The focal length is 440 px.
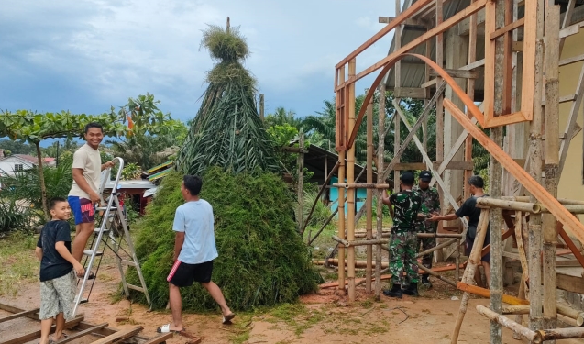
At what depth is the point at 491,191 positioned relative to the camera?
304cm

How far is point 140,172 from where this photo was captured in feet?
64.8

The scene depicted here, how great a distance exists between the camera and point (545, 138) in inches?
105

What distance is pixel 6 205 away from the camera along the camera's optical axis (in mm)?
11906

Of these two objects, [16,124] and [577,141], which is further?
[16,124]

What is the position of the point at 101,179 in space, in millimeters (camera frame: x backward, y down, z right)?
(-5412, 89, -2329)

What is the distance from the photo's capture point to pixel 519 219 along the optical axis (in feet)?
10.8

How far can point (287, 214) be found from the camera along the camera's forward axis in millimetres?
6082

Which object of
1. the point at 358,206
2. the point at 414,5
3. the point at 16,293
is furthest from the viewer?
the point at 358,206

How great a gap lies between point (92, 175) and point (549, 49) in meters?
4.28

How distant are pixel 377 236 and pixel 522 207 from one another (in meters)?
3.15

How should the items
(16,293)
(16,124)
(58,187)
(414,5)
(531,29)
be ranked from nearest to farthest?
1. (531,29)
2. (414,5)
3. (16,293)
4. (16,124)
5. (58,187)

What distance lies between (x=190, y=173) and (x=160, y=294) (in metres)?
1.66

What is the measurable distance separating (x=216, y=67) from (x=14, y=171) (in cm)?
864

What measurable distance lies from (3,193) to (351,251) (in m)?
10.8

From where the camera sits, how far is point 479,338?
4420 mm

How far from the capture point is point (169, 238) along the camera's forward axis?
5604 millimetres

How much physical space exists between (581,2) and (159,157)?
69.6 feet

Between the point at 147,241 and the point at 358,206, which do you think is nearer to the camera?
the point at 147,241

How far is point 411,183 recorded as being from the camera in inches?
236

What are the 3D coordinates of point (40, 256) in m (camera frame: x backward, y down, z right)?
(-4.02, 0.76, -2.28)

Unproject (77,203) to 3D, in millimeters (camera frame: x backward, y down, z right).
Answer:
(-4611, 324, -2232)

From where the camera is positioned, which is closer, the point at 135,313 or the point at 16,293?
the point at 135,313
